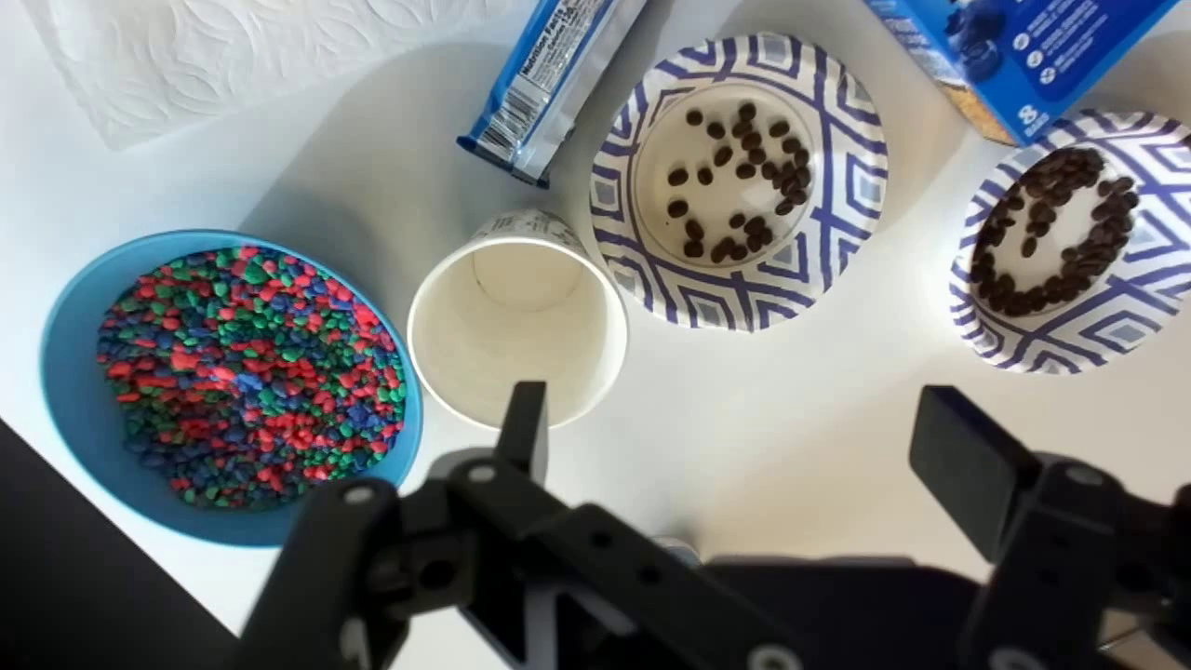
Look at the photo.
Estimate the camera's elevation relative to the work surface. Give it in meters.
0.365 m
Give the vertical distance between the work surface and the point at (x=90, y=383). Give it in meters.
0.047 m
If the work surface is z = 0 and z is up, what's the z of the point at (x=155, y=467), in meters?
0.046 m
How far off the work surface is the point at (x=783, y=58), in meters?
0.033 m
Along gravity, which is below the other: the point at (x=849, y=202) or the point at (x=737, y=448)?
the point at (x=737, y=448)
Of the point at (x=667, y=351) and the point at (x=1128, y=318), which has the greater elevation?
the point at (x=1128, y=318)
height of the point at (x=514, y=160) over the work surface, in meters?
0.020 m
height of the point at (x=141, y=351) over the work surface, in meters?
0.035 m
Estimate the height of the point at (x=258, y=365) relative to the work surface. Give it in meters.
0.041 m
